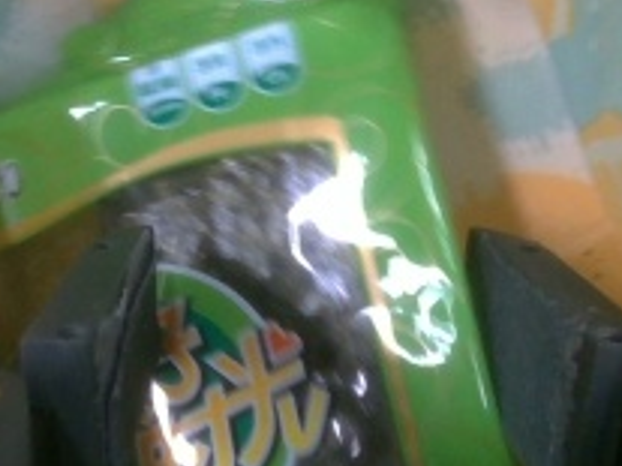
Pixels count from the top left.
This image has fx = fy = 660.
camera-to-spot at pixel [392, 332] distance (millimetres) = 102
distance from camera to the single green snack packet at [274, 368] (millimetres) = 106
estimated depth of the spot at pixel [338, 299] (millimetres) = 101
